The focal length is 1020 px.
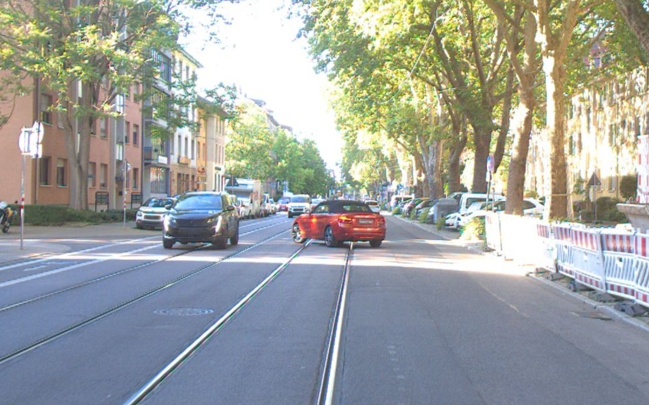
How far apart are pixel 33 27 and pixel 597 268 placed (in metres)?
32.3

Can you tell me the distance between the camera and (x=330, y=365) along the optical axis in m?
9.53

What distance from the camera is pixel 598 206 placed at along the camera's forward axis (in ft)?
207

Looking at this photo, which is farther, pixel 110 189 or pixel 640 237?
pixel 110 189

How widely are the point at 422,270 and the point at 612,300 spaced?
6.28 meters

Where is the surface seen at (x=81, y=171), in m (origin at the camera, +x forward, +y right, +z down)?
(48.64, -11.35, -1.40)

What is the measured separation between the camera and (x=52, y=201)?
52063 millimetres

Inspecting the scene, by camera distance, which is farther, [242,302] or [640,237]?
[242,302]

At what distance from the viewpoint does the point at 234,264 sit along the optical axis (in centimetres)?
2292

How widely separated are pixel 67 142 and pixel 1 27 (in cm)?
1422

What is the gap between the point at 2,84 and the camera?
161 feet

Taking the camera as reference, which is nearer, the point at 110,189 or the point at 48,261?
the point at 48,261

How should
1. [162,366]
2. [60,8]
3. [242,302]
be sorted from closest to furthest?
1. [162,366]
2. [242,302]
3. [60,8]

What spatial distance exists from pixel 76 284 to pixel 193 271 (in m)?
3.59

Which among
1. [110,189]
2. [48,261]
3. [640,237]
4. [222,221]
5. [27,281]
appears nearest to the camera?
[640,237]

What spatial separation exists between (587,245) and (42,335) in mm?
9567

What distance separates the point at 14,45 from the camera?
40.4 m

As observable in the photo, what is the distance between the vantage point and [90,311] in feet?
44.4

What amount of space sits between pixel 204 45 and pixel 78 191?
11.5 meters

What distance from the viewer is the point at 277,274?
67.0 ft

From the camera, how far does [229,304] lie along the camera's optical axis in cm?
1455

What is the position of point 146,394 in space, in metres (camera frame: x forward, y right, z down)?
(8.06, -1.38, 1.43)

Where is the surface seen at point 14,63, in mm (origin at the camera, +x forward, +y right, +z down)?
(39801, -11863, -5101)
